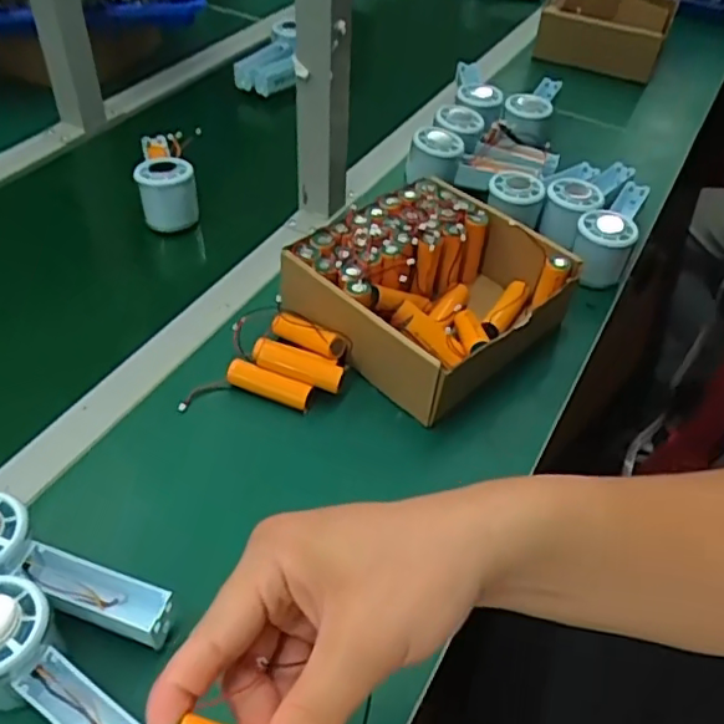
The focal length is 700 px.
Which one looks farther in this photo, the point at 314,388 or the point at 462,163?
the point at 462,163

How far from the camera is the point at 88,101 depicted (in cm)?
83.9

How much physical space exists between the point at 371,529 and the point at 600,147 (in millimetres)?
846

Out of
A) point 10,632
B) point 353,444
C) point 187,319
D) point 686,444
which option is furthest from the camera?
point 686,444

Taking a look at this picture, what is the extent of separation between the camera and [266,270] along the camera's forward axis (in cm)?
70.2

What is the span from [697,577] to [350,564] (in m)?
0.181

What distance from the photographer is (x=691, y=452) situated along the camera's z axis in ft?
4.860

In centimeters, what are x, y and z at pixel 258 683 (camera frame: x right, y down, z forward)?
(-4.3, 13.2, 29.0)

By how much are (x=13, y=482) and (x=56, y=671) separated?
0.182 metres

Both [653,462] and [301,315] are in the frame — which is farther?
[653,462]

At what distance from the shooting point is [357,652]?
0.861 feet

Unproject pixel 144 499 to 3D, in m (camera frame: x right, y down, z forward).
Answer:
(-0.165, 0.104, 0.535)

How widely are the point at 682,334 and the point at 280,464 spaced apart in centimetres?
118.5

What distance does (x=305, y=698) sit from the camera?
25.9 cm

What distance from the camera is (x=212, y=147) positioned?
2.540 ft

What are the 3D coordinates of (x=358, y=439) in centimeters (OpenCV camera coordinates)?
(-0.2, 6.2, 56.4)

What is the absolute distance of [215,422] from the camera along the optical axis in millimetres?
561

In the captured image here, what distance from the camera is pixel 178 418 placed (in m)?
0.560

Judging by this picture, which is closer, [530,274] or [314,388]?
[314,388]

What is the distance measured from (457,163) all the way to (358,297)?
297 mm

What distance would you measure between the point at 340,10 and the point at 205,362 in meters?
0.320

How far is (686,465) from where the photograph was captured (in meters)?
1.493

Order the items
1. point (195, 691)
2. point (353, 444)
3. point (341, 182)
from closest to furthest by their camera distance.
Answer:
point (195, 691) → point (353, 444) → point (341, 182)
